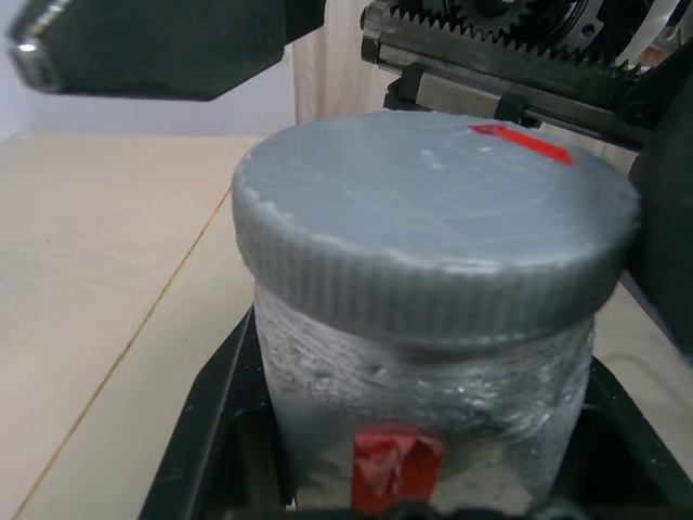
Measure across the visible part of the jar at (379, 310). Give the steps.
Physical span ≈ 4.4 cm
Endpoints: (255, 307), (592, 316)
Span in the image = √((592 - 255)² + (316 - 307)²) = 337 px
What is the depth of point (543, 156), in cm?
6.0
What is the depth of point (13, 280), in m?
0.357
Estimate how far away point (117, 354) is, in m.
0.291
